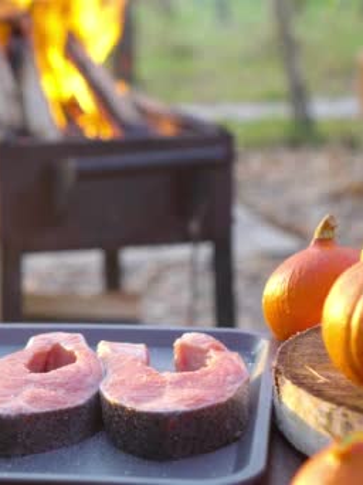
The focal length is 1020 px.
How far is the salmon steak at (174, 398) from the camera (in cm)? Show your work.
Endpoints: (99, 393), (250, 393)
Real size ≈ 18.6 cm
Size in pixels = 250 − 99 = 151 px
Distance from the camera = focal length × real size / size in pixels = 1020 × 18.6 / 151 = 125.6 cm
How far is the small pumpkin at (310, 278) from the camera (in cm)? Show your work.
Endpoints: (357, 249), (273, 338)
Real size ≈ 19.5 cm
Size in pixels = √((357 − 273)² + (338 − 249)²) = 122 px
Distance from the camera = focal length × real size / size in pixels = 1020 × 19.5 / 122 = 163.0 cm
